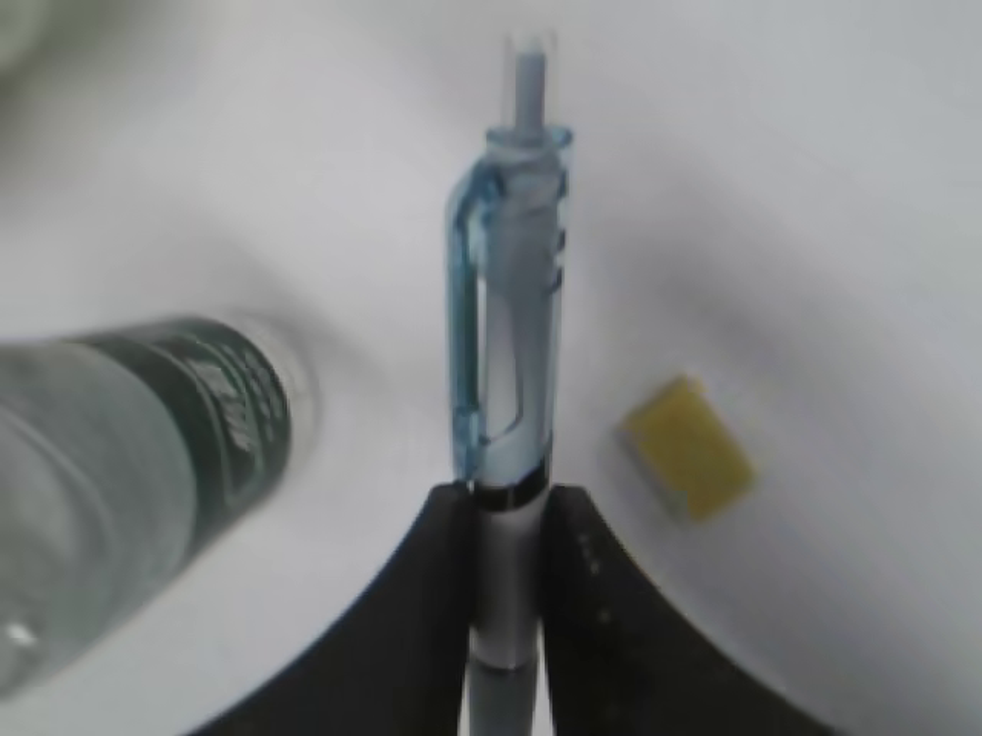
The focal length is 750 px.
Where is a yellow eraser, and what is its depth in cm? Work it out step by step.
Position in the image: (680, 440)
Endpoints: (653, 398), (725, 507)
Apparent size = sqrt((725 - 653)^2 + (507 - 398)^2) = 131 px
Actual size ≈ 3.9 cm
Distance = focal length * actual size / apparent size = 750 * 3.9 / 131 = 22.3 cm
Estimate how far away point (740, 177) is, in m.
0.21
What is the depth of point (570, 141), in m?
0.21
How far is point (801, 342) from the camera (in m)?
0.21
